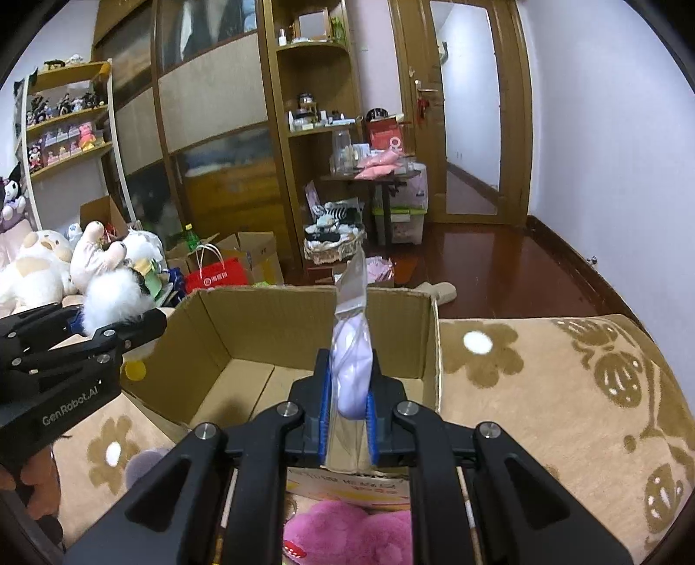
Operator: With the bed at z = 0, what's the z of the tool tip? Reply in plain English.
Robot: The tips are 13 centimetres up.
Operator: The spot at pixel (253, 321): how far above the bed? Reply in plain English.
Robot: Its height is 7 centimetres.
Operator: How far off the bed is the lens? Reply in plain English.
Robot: It's 23 centimetres up.
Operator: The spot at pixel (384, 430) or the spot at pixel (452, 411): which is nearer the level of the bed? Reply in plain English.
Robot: The spot at pixel (452, 411) is lower.
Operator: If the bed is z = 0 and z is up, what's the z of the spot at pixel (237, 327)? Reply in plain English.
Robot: Its height is 6 centimetres.
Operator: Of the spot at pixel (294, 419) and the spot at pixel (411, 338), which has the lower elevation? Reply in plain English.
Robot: It's the spot at pixel (411, 338).
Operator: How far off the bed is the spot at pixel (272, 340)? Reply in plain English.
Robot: It's 4 centimetres up.
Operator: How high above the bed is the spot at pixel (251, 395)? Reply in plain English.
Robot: Its height is 0 centimetres.
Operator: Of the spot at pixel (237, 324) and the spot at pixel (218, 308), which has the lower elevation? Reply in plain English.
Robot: The spot at pixel (237, 324) is lower.
